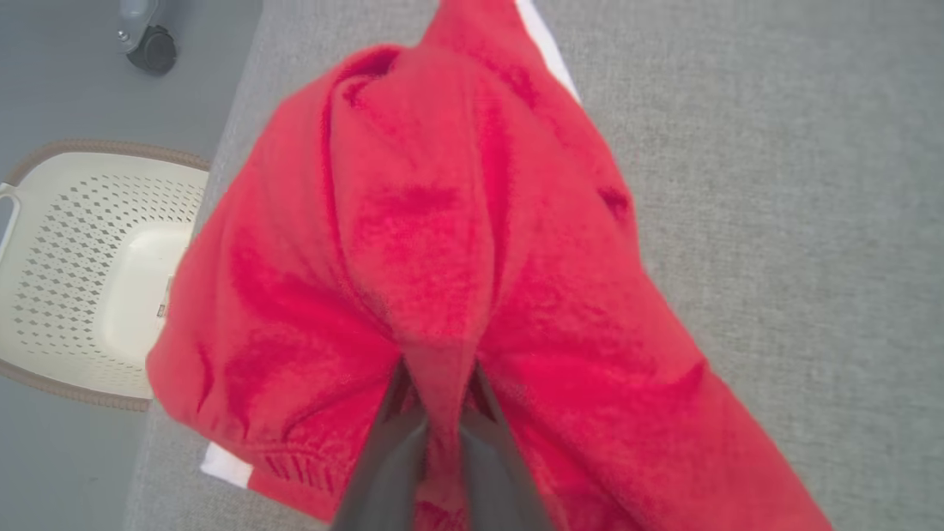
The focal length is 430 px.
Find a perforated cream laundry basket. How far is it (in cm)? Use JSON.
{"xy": [69, 256], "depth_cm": 47.8}
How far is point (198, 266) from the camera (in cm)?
10.7
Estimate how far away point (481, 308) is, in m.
0.08
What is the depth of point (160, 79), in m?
0.58
